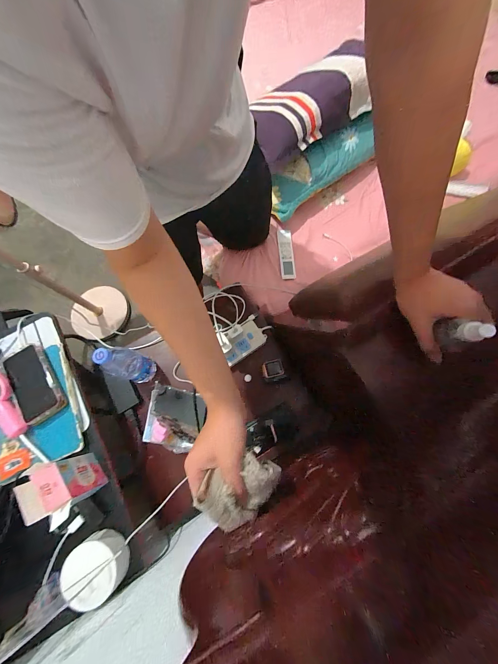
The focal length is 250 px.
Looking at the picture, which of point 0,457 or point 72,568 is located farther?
point 0,457

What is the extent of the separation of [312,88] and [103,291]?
1.260 m

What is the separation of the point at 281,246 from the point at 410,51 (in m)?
0.644

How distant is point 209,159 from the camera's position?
413 mm

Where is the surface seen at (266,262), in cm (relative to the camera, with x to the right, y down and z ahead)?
(6.0, -23.9, 86.1)

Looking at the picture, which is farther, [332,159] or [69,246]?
[69,246]

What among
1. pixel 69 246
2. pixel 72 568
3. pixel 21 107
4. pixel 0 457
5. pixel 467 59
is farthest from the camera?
pixel 69 246

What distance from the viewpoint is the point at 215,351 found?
0.359 m

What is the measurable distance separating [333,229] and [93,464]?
0.959 m

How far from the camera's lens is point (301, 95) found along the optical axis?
0.712 m

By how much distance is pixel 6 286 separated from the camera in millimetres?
1479

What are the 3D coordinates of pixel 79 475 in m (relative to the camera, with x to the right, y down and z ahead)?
(-0.300, 0.254, 0.443)

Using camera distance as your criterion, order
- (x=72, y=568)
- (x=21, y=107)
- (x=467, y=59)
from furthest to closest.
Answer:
(x=72, y=568) → (x=467, y=59) → (x=21, y=107)

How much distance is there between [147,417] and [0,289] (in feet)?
4.939

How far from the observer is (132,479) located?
22.19 inches

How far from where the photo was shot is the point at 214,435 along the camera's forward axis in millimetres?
318

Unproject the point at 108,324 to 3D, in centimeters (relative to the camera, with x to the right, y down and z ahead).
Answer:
(-73.8, -3.7, 131.5)

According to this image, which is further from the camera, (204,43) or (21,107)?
(204,43)

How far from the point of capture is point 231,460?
0.998 feet

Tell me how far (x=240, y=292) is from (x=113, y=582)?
64.1cm

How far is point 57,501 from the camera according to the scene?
0.380 metres

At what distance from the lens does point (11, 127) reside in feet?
0.520

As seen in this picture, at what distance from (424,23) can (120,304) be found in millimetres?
1469
